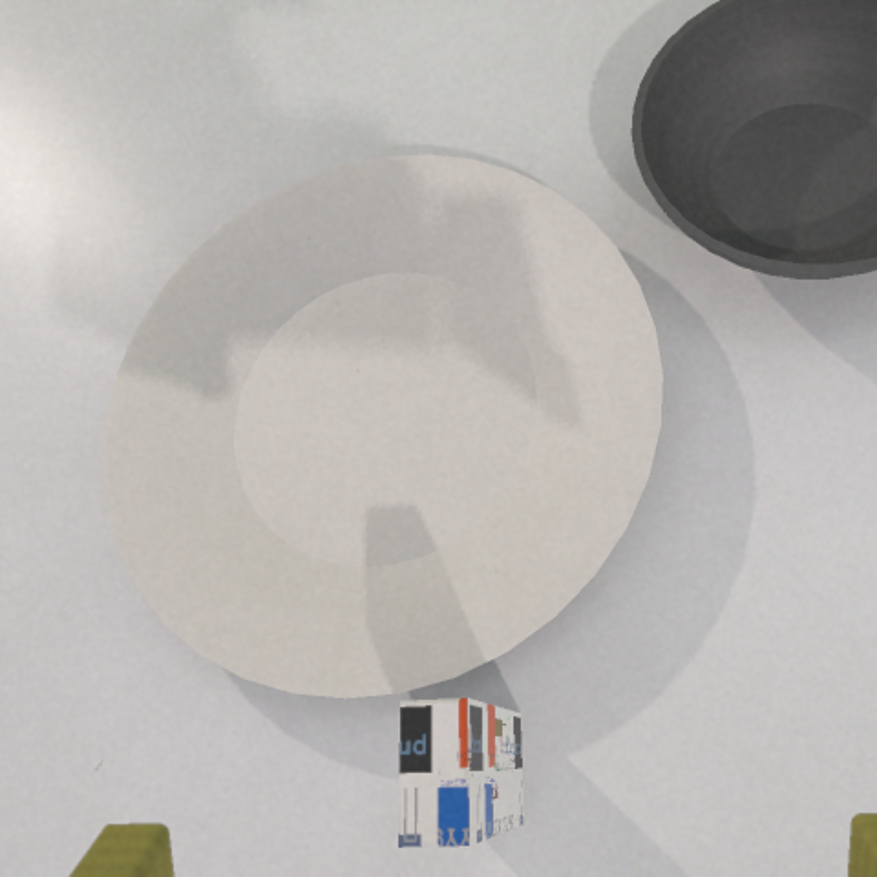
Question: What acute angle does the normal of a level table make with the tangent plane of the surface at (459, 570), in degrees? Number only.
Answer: 67

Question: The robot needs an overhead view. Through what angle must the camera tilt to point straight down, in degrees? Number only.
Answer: 26

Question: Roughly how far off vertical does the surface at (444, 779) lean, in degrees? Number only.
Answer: 90

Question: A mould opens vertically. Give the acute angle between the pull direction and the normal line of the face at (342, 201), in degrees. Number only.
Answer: 17

